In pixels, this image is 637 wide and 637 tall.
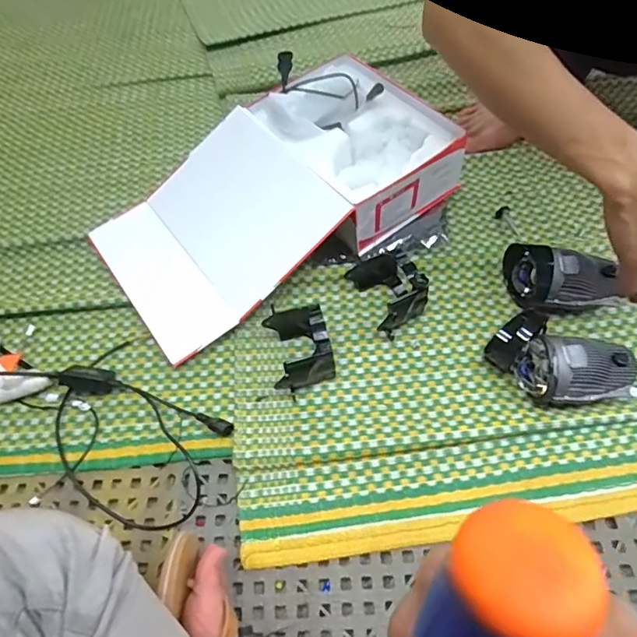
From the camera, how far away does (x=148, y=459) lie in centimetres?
59.0

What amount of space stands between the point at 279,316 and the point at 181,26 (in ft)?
2.56

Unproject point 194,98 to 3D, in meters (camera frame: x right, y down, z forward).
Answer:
(-0.234, -0.415, 0.937)

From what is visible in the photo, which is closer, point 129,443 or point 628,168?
point 628,168

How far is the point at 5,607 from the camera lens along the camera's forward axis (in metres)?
0.30

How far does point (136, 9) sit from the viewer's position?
1.12 meters

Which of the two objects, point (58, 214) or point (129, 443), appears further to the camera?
point (58, 214)

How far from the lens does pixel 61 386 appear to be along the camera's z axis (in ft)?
2.07

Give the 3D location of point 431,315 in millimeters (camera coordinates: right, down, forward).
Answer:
(150, -4, 663)

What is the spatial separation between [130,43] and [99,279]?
604mm

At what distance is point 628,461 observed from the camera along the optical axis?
55.1 centimetres

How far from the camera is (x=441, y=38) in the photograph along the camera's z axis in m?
0.52

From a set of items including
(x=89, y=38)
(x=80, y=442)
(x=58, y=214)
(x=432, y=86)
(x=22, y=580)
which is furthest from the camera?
(x=89, y=38)

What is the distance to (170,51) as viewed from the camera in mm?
1018

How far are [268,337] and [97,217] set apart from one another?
36.6 cm

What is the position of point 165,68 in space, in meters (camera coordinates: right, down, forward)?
(-0.305, -0.499, 0.991)

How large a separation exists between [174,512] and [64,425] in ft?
0.59

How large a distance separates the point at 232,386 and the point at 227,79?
2.080ft

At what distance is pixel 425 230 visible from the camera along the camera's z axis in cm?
73.7

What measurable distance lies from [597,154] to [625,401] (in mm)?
293

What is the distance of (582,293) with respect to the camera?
2.024ft

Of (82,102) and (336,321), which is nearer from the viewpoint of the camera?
(336,321)

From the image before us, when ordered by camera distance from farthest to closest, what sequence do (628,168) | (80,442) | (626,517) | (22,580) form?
(80,442) → (626,517) → (628,168) → (22,580)
